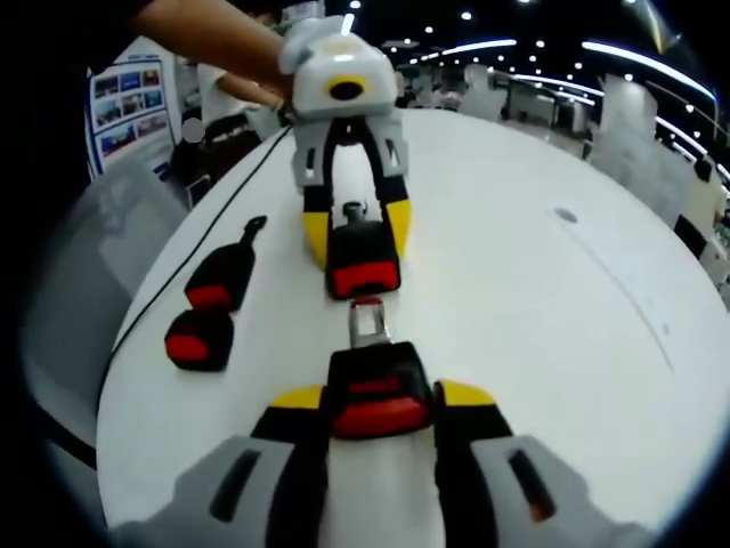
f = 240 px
<question>Depth estimate for point <297, 407>, please.
[1] 4.4 cm
[2] 8.0 cm
[3] 2.4 cm</question>
<answer>2</answer>
<question>Say the depth of point <368, 273>.
[1] 33.1 cm
[2] 16.4 cm</question>
<answer>2</answer>
<question>Depth to point <495, 240>, please.
[1] 22.0 cm
[2] 11.4 cm</question>
<answer>1</answer>
